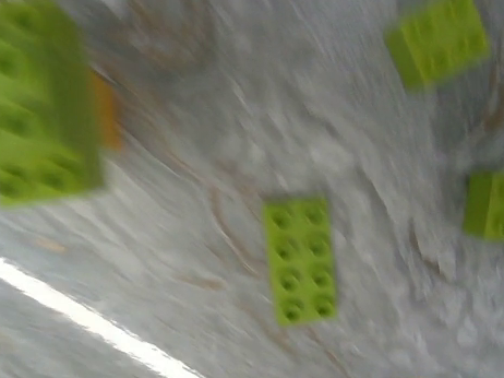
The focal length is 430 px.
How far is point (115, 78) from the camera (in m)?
0.205
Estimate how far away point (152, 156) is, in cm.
21.3
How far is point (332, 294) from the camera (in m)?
0.217
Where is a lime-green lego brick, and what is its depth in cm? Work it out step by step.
Position in the image: (297, 224)
Opposite edges: (294, 200), (308, 321)
Apparent span = √((308 - 294)² + (321 - 200)²) = 122 px
True span ≈ 6.2 cm
Depth = focal length × true span / apparent span = 430 × 6.2 / 122 = 21.9 cm
